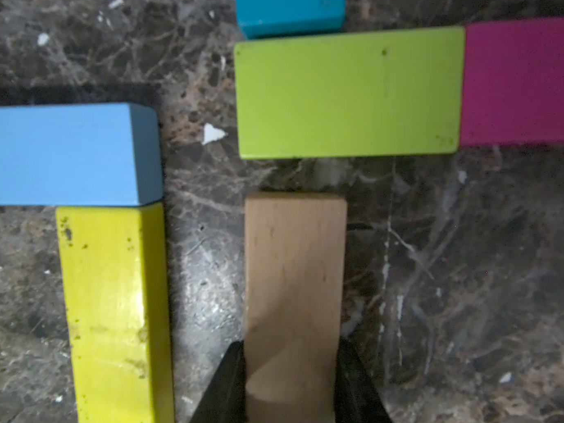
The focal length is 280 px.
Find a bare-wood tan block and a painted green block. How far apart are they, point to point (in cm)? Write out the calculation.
Bare-wood tan block: pixel (295, 226), depth ≈ 7.9 cm
Painted green block: pixel (339, 94), depth ≈ 7.5 cm
Offset across the image ≈ 3.6 cm
Depth offset = 7.9 - 7.5 = 0.4 cm
Straight-line distance = sqrt(offset across the image^2 + depth offset^2) = sqrt(3.6^2 + 0.4^2) = 3.6 cm
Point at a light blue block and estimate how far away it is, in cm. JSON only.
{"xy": [79, 154], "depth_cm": 8.4}
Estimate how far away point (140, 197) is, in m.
0.086
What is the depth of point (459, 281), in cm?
9.4
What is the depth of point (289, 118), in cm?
7.7
